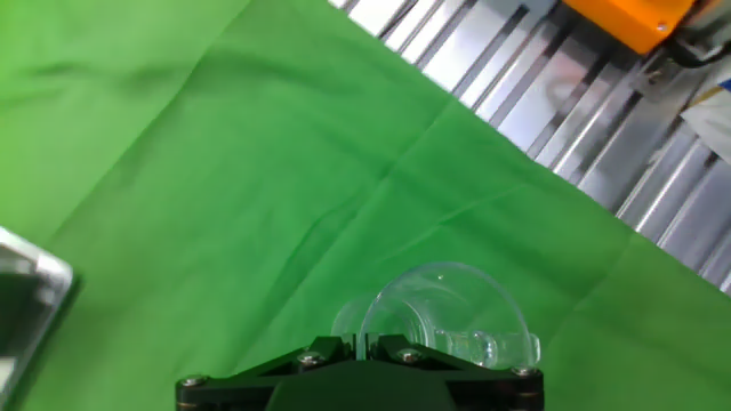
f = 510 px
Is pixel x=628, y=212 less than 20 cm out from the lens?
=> no
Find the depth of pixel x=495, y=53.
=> 43.5 cm
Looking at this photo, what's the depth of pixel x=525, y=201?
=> 40.8 cm
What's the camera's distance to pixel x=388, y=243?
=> 40.3 cm
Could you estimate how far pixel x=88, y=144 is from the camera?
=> 41.2 cm
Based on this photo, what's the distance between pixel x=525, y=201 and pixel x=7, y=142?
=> 41.5 cm
